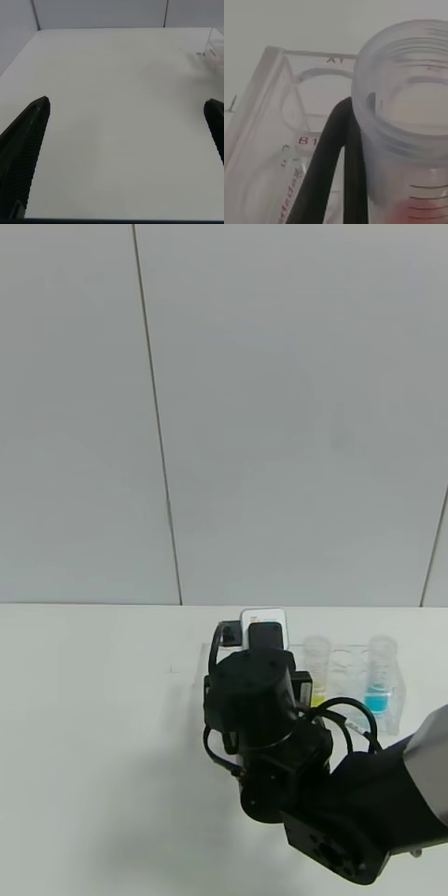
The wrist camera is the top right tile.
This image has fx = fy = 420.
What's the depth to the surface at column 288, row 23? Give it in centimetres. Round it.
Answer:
About 29 centimetres from the camera.
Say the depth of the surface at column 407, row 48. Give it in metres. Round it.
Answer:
It's 0.11 metres away.
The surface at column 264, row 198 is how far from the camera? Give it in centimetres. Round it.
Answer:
The surface at column 264, row 198 sits about 21 centimetres away.
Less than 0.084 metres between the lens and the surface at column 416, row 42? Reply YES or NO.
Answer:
NO
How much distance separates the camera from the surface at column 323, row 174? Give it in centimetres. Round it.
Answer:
Looks like 10 centimetres.
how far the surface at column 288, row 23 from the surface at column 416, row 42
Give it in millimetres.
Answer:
The distance is about 183 millimetres.
